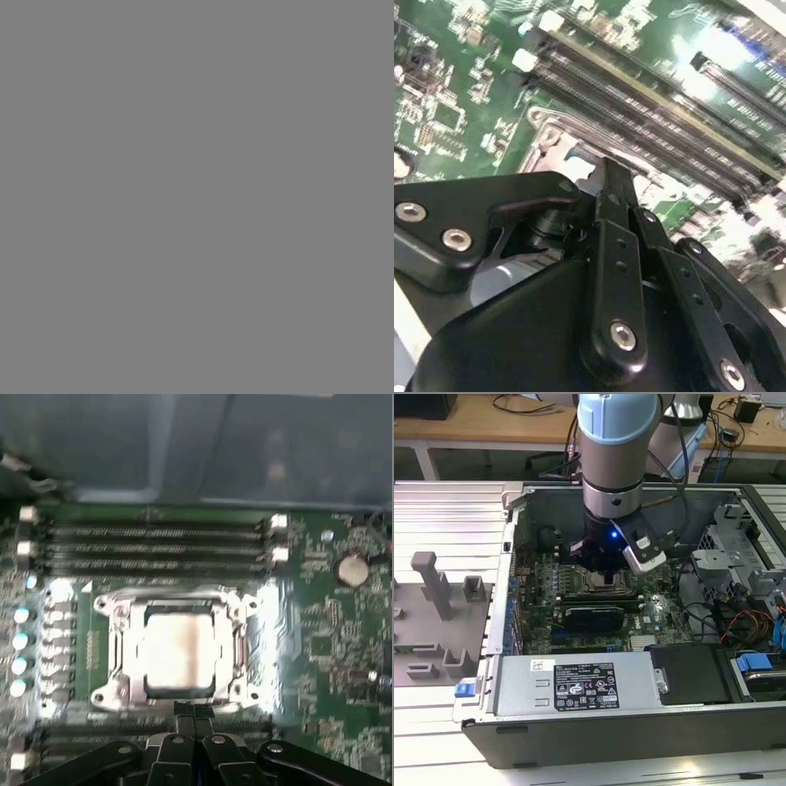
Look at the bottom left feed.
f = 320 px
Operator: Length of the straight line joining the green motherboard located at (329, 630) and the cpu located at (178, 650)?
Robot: 10.1cm
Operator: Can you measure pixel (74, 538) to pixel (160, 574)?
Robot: 5.8cm
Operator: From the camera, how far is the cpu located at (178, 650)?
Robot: 19.2cm
